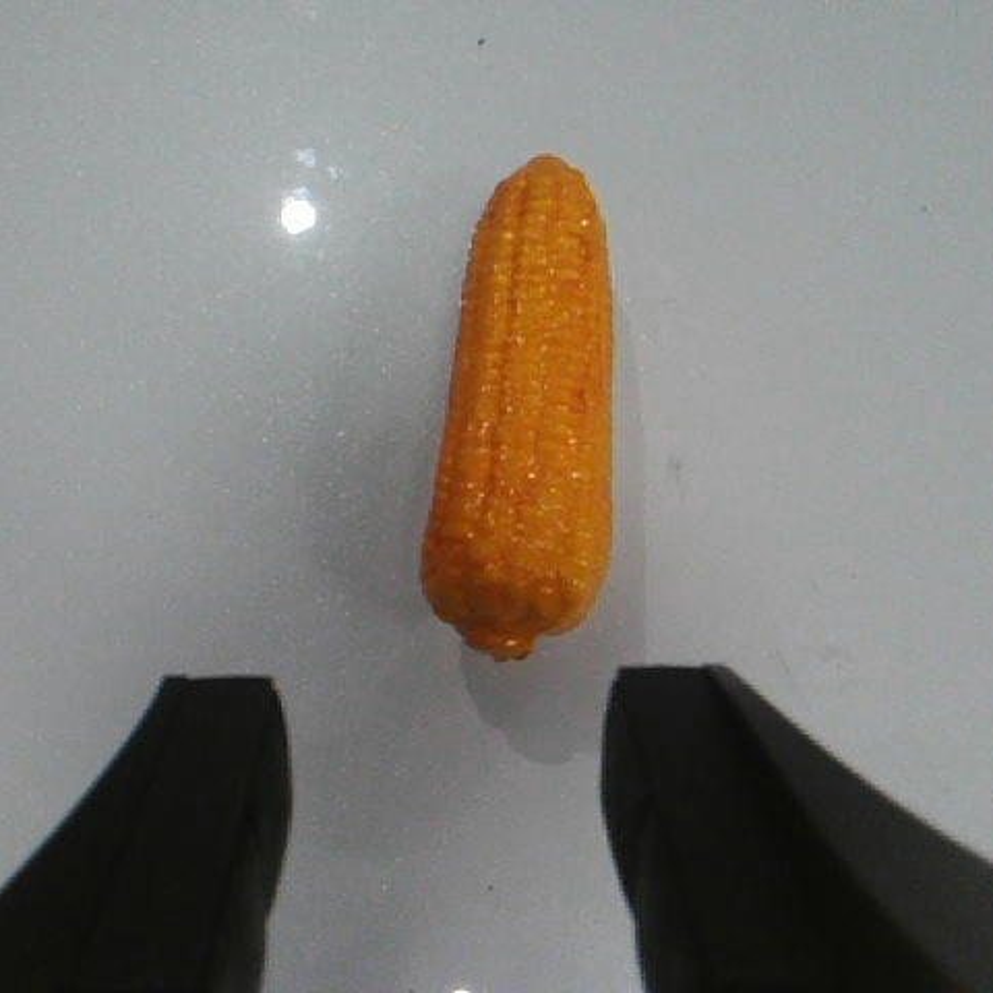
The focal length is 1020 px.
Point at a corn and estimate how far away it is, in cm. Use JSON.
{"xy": [518, 538], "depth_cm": 23.2}
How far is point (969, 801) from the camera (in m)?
0.255
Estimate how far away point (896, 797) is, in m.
0.256
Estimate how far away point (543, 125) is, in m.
0.317
